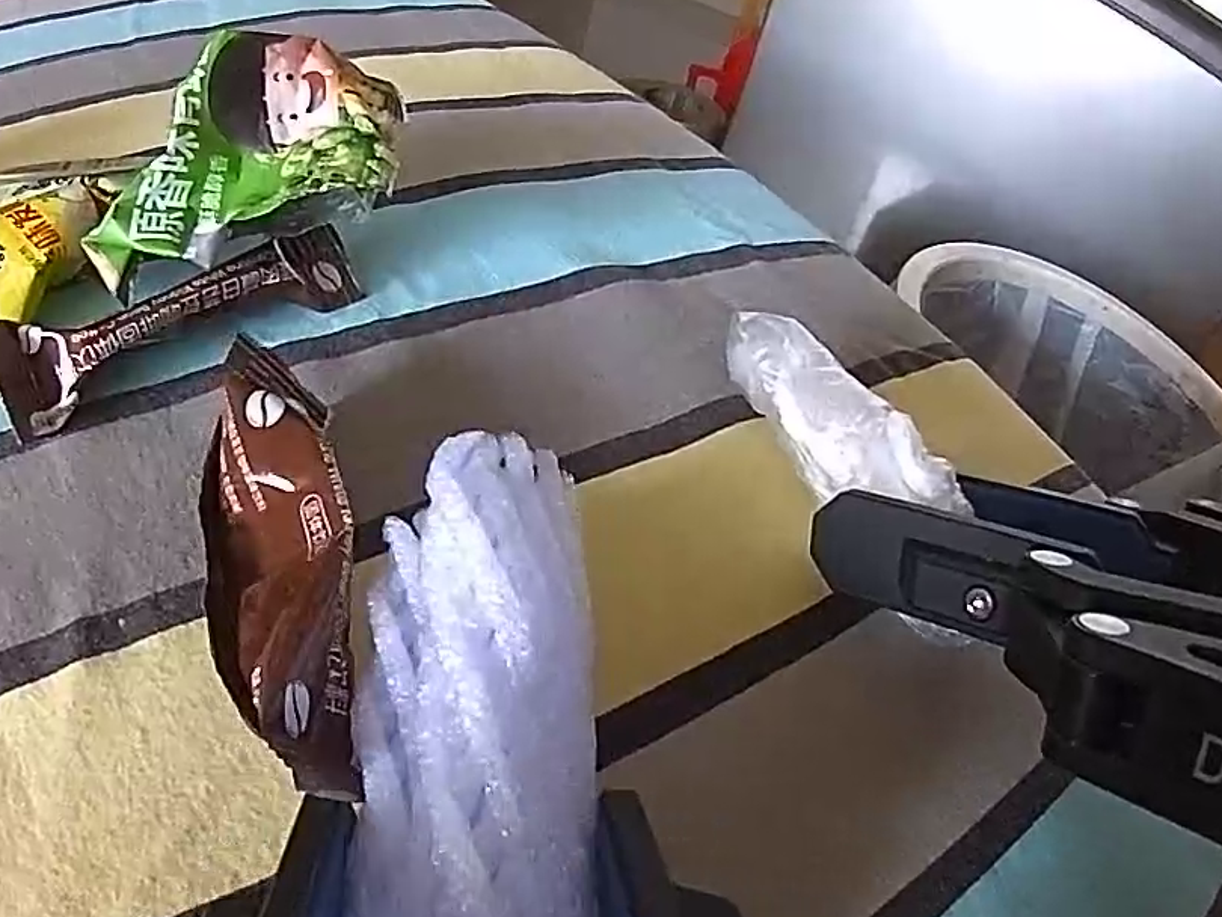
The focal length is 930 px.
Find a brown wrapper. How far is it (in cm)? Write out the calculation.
Location: (273, 492)
Opposite edges: (208, 571), (351, 568)
Span in pixels = √((351 - 208)² + (571 - 568)²) = 143 px
Real span ≈ 1.8 cm
Depth = focal length · real span / span in pixels = 930 · 1.8 / 143 = 11.7 cm
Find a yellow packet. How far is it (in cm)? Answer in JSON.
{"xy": [21, 246], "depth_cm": 16.9}
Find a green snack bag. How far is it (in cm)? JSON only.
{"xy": [281, 138], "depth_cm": 17.4}
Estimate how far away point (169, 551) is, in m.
0.153
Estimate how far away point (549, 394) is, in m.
0.193
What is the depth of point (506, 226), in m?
0.231
